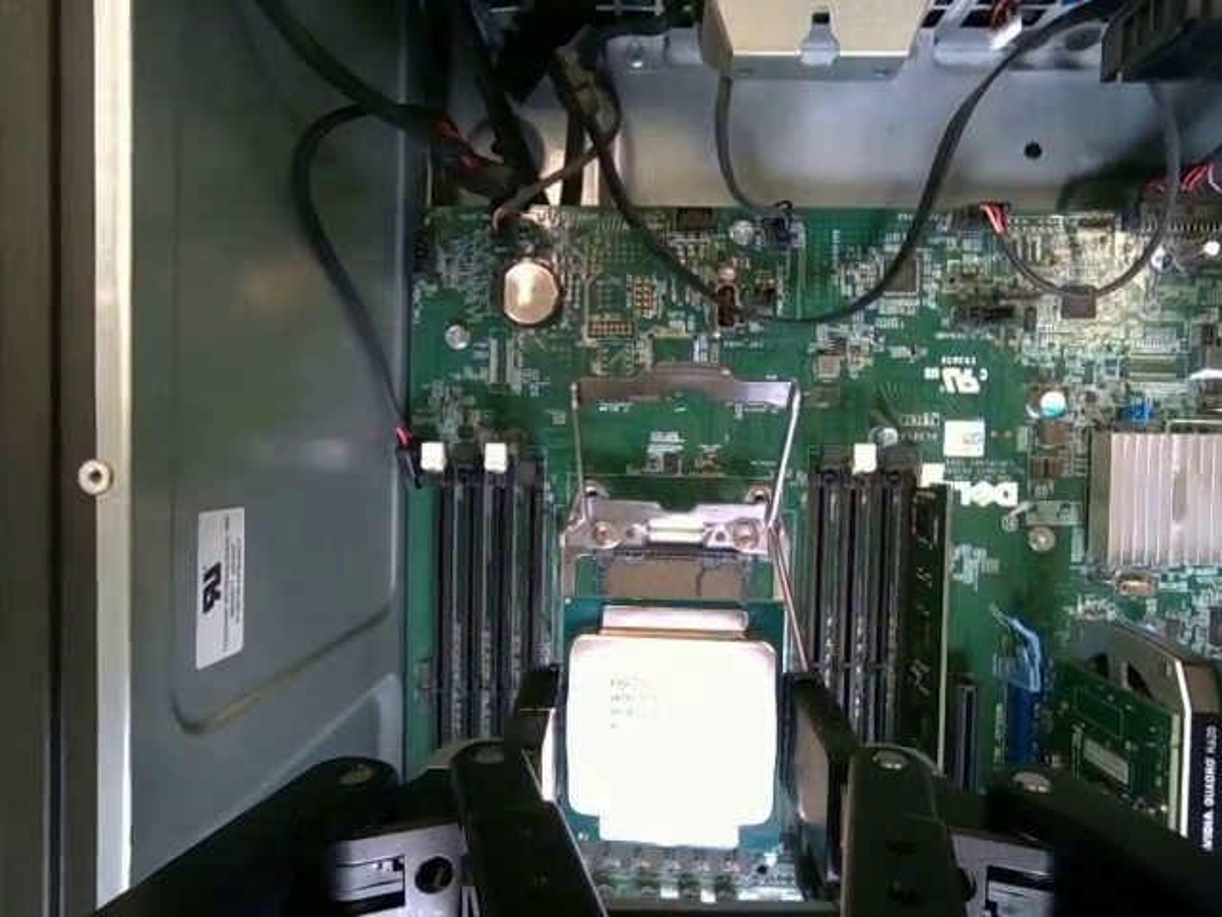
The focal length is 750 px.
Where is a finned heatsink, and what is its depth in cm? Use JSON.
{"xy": [1158, 499], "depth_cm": 23.2}
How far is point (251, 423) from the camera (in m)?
0.16
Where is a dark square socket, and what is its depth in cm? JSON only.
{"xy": [661, 577], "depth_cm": 24.7}
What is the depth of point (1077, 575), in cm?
24.5
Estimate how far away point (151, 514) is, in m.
0.13
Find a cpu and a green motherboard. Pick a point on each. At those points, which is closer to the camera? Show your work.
Cpu: at (671, 734), depth: about 13.8 cm
Green motherboard: at (900, 344), depth: about 24.6 cm
Depths: 13.8 < 24.6
Closer to the camera: cpu
